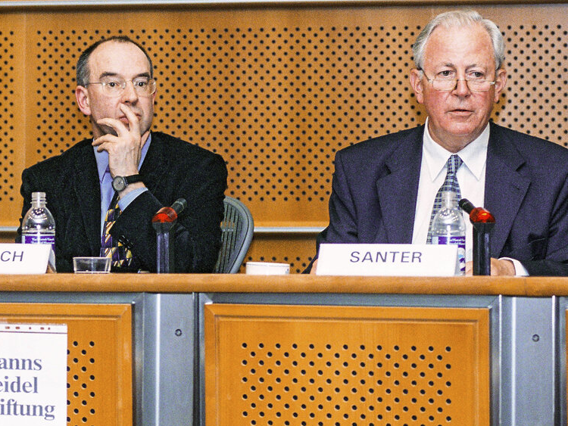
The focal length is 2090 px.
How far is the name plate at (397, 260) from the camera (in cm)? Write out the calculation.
Edge pixels: (318, 260), (457, 260)
Real size parallel to the image plane ~ 25.6 cm
Size in the image = 457 - 318 = 139 px
Distance = focal length * real size / size in the image = 2090 * 25.6 / 139 = 384.9 cm
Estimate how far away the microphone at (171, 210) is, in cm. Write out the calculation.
Edge pixels: (152, 222), (186, 203)
Real size parallel to the image plane ~ 8.3 cm
Size in the image = sqrt((186 - 152)**2 + (222 - 203)**2) = 39 px
Distance = focal length * real size / size in the image = 2090 * 8.3 / 39 = 444.8 cm
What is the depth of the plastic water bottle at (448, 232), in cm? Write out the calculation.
Edge pixels: (455, 192), (455, 274)
Real size parallel to the image plane ~ 18.7 cm
Size in the image = 274 - 192 = 82 px
Distance = focal length * real size / size in the image = 2090 * 18.7 / 82 = 476.6 cm
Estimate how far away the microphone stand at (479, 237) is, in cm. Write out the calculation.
Edge pixels: (467, 199), (484, 275)
Real size parallel to the image plane ~ 15.1 cm
Size in the image = sqrt((484 - 467)**2 + (275 - 199)**2) = 78 px
Distance = focal length * real size / size in the image = 2090 * 15.1 / 78 = 404.6 cm
